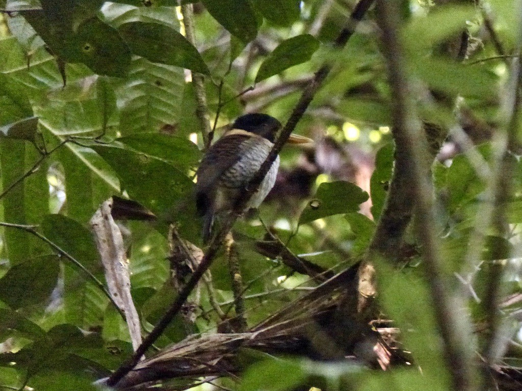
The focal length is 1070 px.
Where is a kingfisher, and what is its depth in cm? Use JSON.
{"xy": [237, 167], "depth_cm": 133.8}
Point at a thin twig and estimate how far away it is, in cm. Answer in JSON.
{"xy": [198, 80], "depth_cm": 115.5}
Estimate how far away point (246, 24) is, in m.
0.97
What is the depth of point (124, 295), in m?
0.96
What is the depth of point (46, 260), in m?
0.95
